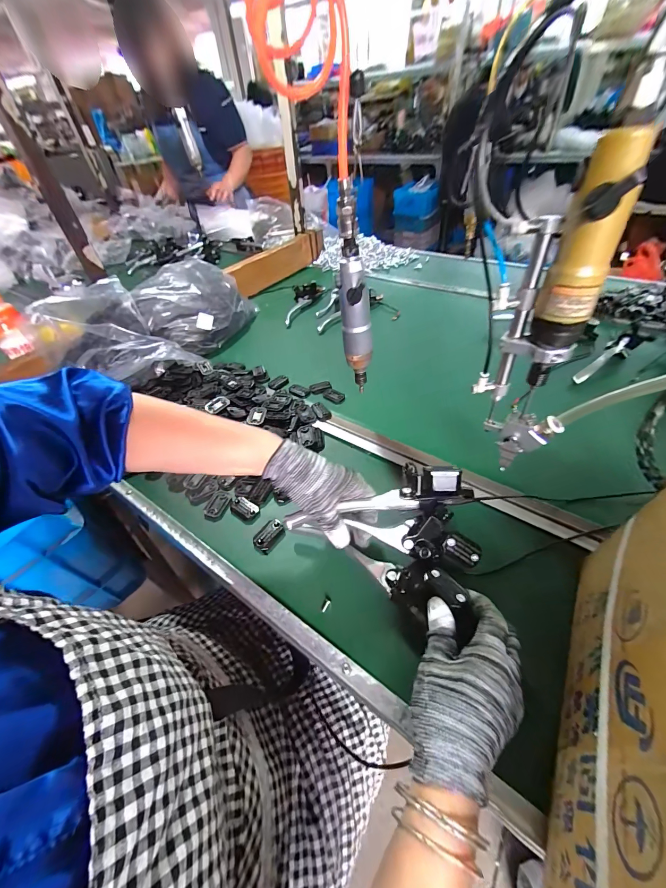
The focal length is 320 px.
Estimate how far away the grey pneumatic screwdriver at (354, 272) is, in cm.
41.4
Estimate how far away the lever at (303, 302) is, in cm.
88.1
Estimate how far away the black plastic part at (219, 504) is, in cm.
45.2
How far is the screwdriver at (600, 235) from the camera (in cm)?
24.9
